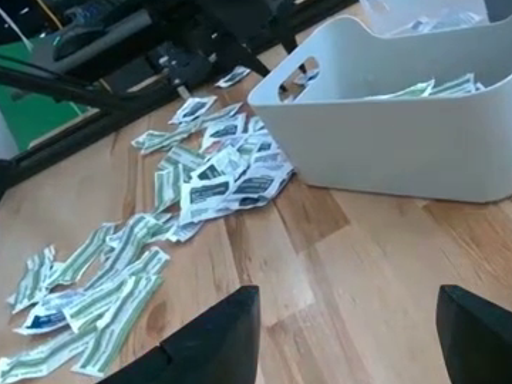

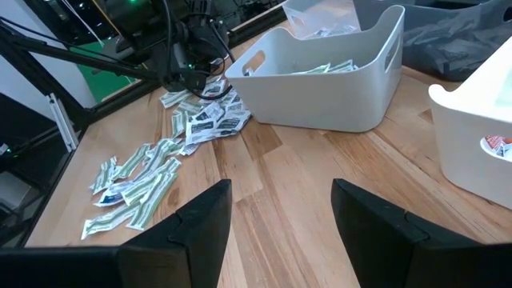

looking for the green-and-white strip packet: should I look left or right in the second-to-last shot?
left
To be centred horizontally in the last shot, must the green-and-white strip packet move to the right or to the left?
right
